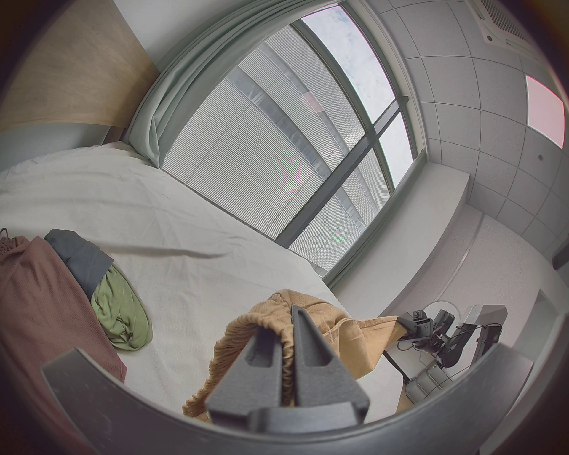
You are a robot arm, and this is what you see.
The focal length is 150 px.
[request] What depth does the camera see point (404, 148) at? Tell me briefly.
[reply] About 6.0 feet from the camera.
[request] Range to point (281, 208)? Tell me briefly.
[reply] 4.9 feet or so.
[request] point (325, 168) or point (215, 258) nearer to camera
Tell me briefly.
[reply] That would be point (215, 258).
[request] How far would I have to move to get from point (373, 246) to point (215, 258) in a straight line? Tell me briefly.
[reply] About 7.0 feet, straight-line.
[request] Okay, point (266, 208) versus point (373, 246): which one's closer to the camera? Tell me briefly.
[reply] Going with point (266, 208).
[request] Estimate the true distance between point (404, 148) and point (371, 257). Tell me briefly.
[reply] Approximately 5.8 feet.
